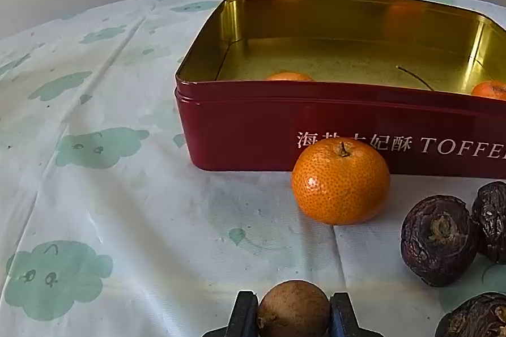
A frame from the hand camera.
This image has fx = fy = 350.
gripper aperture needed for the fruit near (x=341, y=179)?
Roughly 4.2 cm.
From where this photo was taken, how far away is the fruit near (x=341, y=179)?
It's roughly 13.7 cm from the lens.
